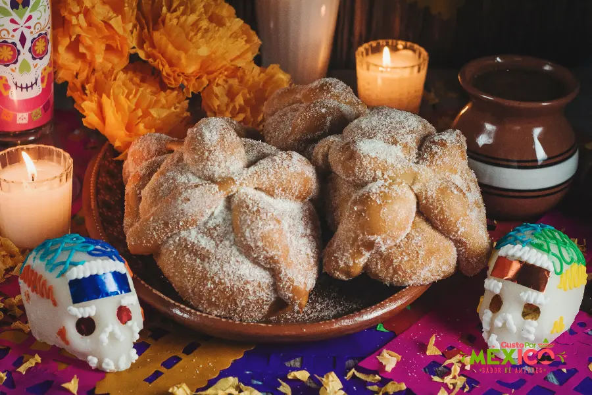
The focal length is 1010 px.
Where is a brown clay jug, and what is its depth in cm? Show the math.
Location: (519, 133)
Opposite edges: (510, 55), (528, 217)
Span in pixels = √((528 − 510)² + (217 − 55)²) = 163 px
Actual span ≈ 11.4 cm
Depth = focal length × actual span ÷ span in pixels = 1010 × 11.4 ÷ 163 = 70.6 cm
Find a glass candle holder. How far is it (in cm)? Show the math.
Location: (391, 74)
Opposite edges: (358, 48), (421, 96)
Span in pixels = √((421 − 358)² + (96 − 48)²) = 79 px
Actual span ≈ 6.6 cm
Depth = focal length × actual span ÷ span in pixels = 1010 × 6.6 ÷ 79 = 84.4 cm
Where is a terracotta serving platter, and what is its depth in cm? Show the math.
Location: (283, 328)
Opposite edges: (86, 222), (378, 322)
Span in pixels = √((378 − 86)² + (322 − 222)²) = 309 px
Actual span ≈ 18.6 cm
Depth = focal length × actual span ÷ span in pixels = 1010 × 18.6 ÷ 309 = 60.8 cm
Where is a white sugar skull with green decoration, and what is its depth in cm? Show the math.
Location: (83, 300)
Opposite edges: (42, 243), (130, 365)
Span in pixels = √((130 − 42)² + (365 − 243)²) = 150 px
Actual span ≈ 8.4 cm
Depth = focal length × actual span ÷ span in pixels = 1010 × 8.4 ÷ 150 = 56.6 cm
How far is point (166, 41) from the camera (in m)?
0.72
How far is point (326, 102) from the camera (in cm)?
65.5
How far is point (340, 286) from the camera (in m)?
0.63
